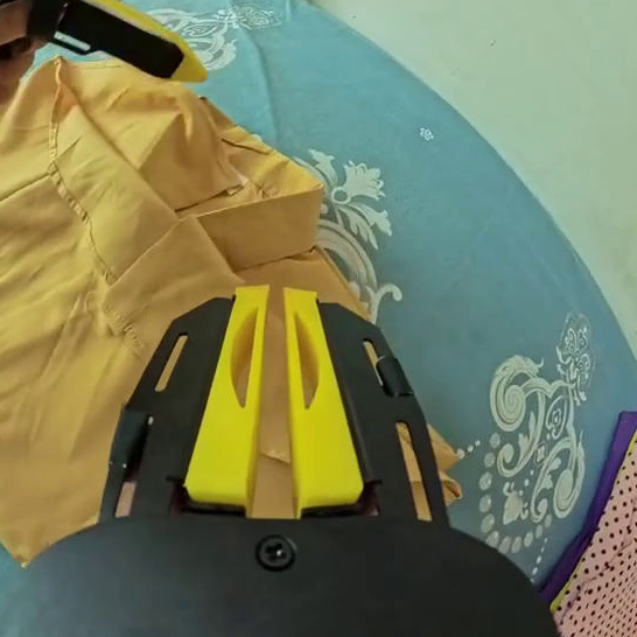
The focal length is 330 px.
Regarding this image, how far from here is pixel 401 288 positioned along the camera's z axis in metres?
0.332

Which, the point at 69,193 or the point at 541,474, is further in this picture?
the point at 541,474

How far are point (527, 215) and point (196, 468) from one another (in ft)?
1.811

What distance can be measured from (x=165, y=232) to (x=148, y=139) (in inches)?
4.67

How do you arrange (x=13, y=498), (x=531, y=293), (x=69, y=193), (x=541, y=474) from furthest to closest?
(x=531, y=293) > (x=541, y=474) > (x=69, y=193) > (x=13, y=498)

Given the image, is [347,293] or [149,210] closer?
[149,210]

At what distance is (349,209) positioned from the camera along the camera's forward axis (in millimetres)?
341

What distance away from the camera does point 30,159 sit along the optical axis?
0.236 metres

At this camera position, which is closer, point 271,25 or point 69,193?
point 69,193

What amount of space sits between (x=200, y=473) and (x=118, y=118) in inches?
14.93

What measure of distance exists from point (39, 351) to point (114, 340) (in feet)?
0.226

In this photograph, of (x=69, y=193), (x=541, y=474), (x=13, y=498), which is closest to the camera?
(x=13, y=498)

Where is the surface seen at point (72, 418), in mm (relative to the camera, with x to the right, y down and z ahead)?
(-187, 80, 202)

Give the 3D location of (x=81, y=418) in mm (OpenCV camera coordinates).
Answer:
(-180, 80, 204)

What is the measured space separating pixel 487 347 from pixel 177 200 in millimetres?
359

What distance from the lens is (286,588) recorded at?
0.136 feet

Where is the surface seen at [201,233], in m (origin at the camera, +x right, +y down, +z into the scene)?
(-0.087, -0.063, 0.229)

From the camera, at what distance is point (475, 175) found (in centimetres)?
42.6

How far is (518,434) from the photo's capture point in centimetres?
32.8

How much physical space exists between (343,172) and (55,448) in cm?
39.1

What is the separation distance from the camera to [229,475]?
6.2 centimetres

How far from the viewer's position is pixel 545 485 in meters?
0.324

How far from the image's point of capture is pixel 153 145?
25.4 cm
